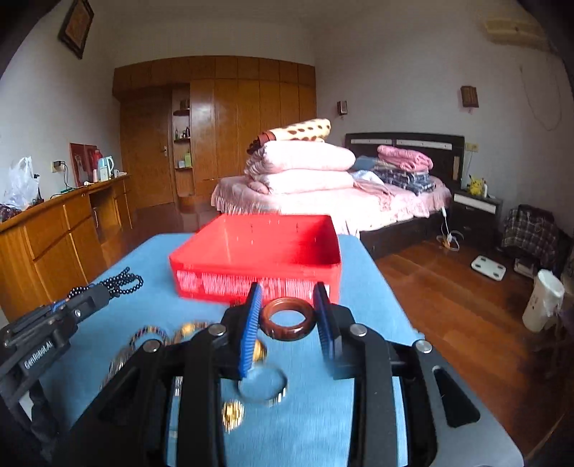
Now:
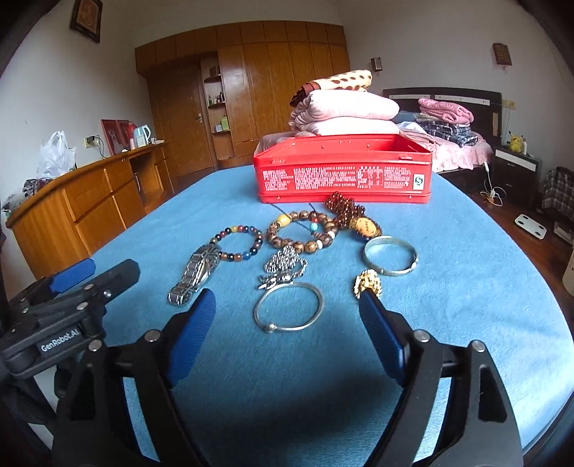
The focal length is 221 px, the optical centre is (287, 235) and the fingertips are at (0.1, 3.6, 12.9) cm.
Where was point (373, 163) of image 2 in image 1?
[275, 275]
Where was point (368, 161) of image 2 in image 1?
[270, 274]
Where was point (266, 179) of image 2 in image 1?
[180, 278]
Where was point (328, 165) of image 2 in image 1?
[232, 274]
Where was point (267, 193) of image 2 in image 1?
[182, 289]
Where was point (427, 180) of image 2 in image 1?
[332, 287]
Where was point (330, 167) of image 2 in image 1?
[233, 276]
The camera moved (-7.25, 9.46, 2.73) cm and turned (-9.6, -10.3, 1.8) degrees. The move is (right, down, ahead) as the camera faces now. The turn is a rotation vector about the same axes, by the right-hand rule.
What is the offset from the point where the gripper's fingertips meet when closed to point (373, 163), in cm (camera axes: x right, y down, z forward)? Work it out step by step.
Match in image 1: (275, 275)
Lens distortion: too large to triangulate
Depth: about 25.0 cm
Right of the camera: about 10.8 cm
Down from the camera: about -8.9 cm
From the fingertips = (right, down, depth) - fingertips = (10.8, -8.9, 25.0) - (0.1, 3.6, 12.9) = (10.7, -12.5, 12.1) cm
Between the fingers? no
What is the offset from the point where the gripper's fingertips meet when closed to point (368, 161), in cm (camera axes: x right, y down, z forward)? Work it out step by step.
Match in image 1: (270, 274)
Lens distortion: too large to triangulate
Depth: about 25.0 cm
Right of the camera: about 10.0 cm
Down from the camera: about -9.1 cm
From the fingertips = (right, down, depth) - fingertips = (10.0, -9.1, 25.0) - (0.1, 3.6, 12.9) = (9.9, -12.7, 12.1) cm
Between the fingers? no
